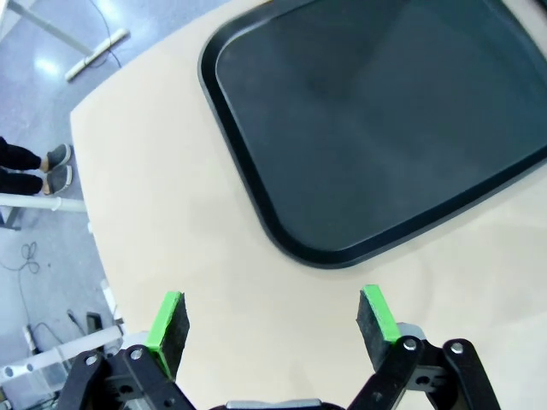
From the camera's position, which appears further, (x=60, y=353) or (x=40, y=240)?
(x=40, y=240)

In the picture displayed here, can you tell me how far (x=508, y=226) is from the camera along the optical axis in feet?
0.723

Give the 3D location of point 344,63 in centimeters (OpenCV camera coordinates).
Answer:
(6.6, -13.7, 26.0)

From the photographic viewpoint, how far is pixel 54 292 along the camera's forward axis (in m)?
1.435

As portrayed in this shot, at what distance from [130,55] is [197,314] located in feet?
5.433

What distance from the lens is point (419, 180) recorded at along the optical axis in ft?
0.787

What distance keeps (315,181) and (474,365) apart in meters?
0.201

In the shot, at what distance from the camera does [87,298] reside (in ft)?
4.461

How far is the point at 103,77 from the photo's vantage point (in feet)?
4.786

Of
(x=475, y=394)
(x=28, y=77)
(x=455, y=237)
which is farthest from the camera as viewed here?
(x=28, y=77)

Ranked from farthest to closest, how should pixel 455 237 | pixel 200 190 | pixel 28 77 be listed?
pixel 28 77, pixel 200 190, pixel 455 237

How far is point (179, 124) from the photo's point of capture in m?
0.295

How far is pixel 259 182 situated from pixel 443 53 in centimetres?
21.9

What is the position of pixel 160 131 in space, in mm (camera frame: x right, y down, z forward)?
(-117, -83, 300)

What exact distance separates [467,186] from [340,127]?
0.407 ft

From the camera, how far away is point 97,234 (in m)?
0.311

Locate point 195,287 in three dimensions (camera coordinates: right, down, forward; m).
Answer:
(-0.073, 0.072, 0.279)

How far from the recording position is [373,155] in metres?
0.250

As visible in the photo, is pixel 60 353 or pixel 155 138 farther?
pixel 60 353

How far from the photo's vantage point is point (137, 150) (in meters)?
0.305

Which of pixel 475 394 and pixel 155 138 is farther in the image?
pixel 155 138

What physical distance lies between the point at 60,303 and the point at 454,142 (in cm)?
191.0

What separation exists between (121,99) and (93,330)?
1.430 metres
